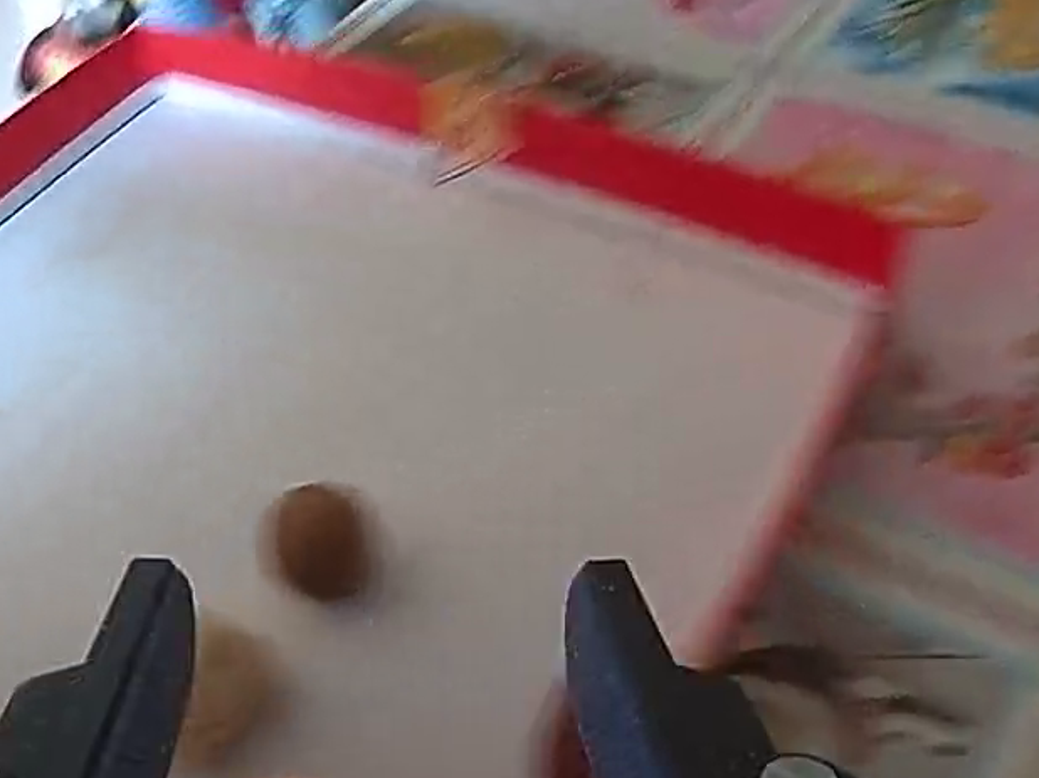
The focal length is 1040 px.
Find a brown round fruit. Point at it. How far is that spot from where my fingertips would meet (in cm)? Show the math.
Where the fingertips would meet: at (386, 600), depth ~ 12.9 cm
Brown round fruit: at (320, 533), depth ~ 18.4 cm
Ahead = object depth - fingertip depth = 18.4 - 12.9 = 5.5 cm
Right of the fingertips ~ -1.2 cm
Down from the fingertips ~ 0.3 cm
Straight-line distance = sqrt(ahead**2 + right**2 + down**2) = sqrt(5.5**2 + (-1.2)**2 + 0.3**2) = 5.6 cm
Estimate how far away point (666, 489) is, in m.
0.197
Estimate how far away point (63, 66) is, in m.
2.194
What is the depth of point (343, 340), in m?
0.247
